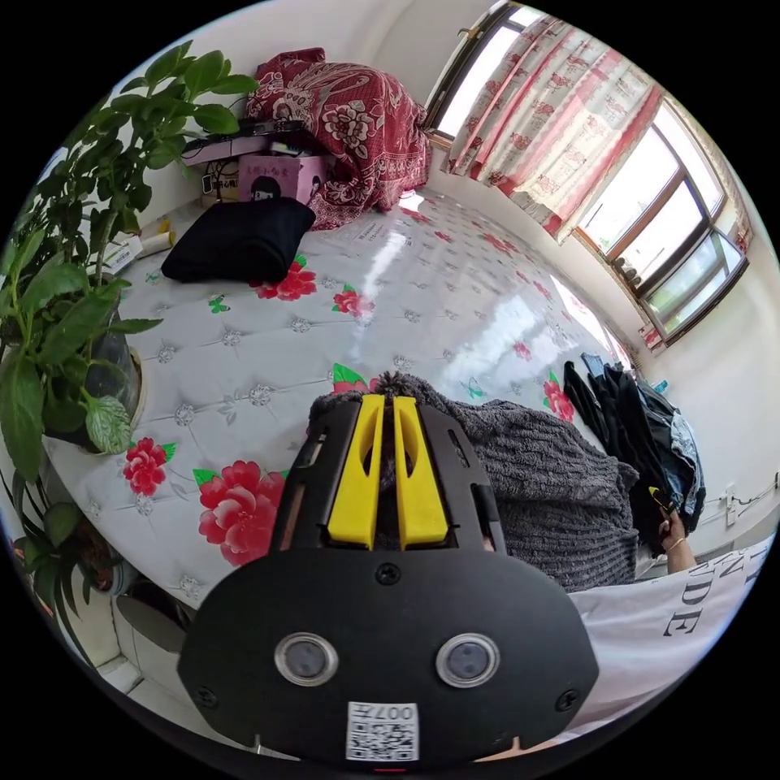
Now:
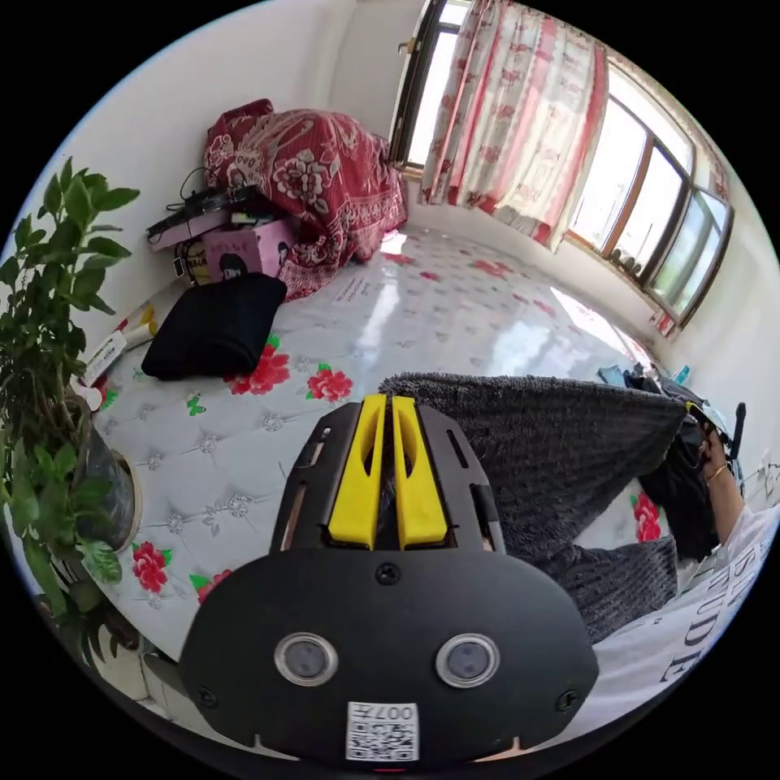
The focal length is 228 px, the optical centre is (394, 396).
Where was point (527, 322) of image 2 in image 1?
[525, 297]
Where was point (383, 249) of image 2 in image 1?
[401, 204]
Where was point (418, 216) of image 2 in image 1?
[436, 182]
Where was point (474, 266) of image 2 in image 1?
[484, 237]
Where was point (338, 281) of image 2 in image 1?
[360, 223]
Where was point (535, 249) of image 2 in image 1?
[543, 237]
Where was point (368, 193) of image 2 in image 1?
[398, 151]
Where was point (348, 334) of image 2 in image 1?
[371, 266]
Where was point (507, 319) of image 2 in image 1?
[508, 290]
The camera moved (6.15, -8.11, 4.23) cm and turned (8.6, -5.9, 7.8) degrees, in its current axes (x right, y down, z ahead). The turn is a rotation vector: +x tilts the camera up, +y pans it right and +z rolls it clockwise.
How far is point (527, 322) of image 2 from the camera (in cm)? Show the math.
In image 1: (525, 297)
Lens distortion: too large to triangulate
Depth by eye ≈ 72.6 cm
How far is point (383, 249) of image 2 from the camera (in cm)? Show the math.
In image 1: (401, 204)
Lens distortion: too large to triangulate
Depth by eye ≈ 87.8 cm
